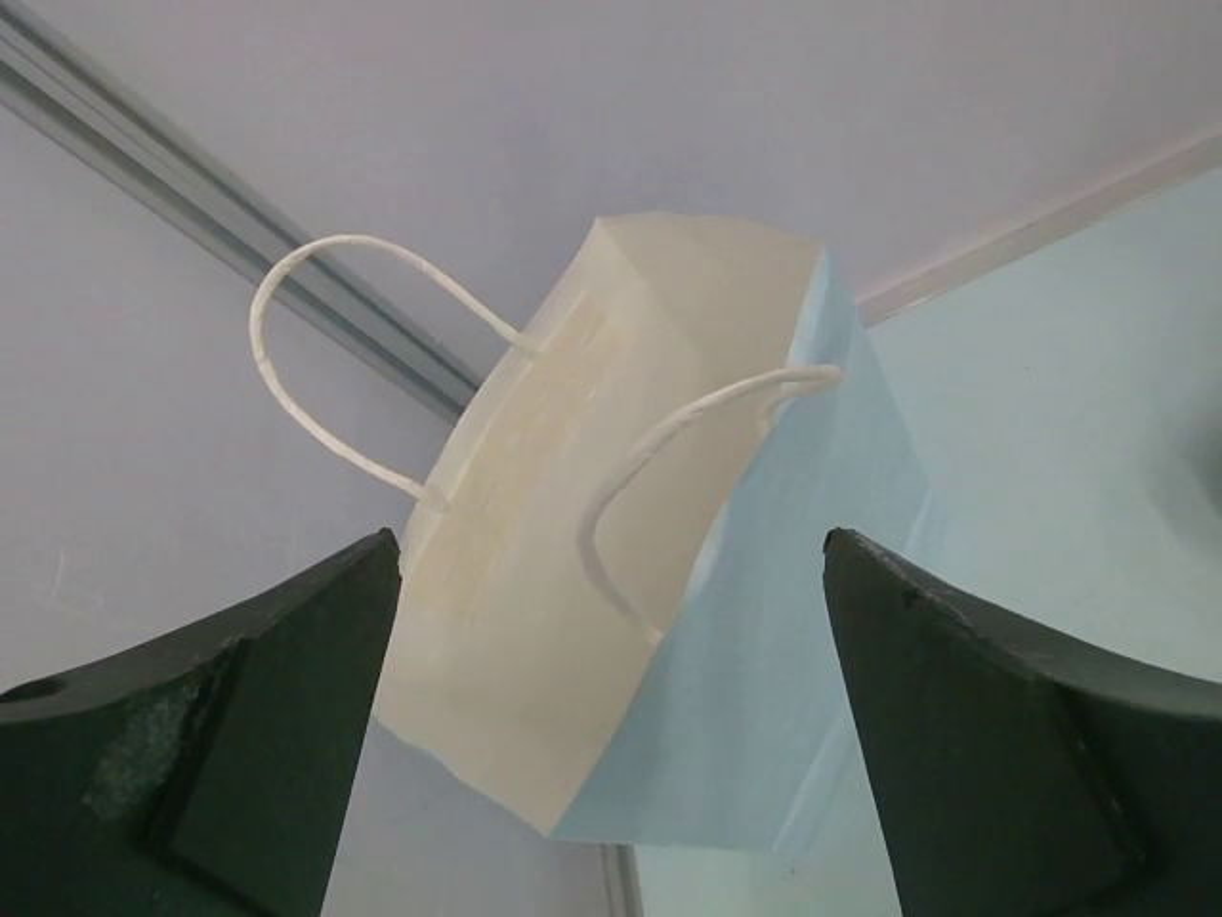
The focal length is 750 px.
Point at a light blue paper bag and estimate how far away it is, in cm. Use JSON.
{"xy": [764, 631], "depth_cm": 27.4}
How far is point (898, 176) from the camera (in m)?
0.467
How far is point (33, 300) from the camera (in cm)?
30.8
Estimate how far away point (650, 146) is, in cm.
42.6
